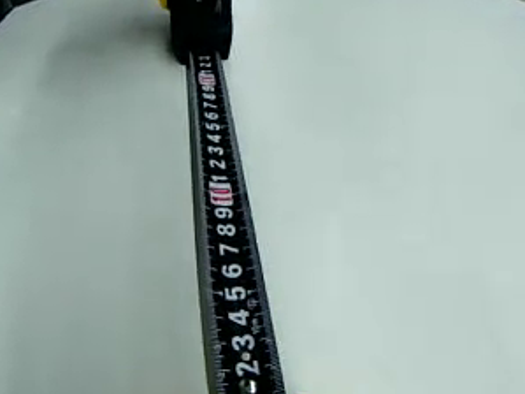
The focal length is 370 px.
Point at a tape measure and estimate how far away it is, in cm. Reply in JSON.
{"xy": [239, 336], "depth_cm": 12.9}
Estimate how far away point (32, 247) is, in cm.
16.1
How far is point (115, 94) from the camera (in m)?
0.23
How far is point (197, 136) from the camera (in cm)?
19.1
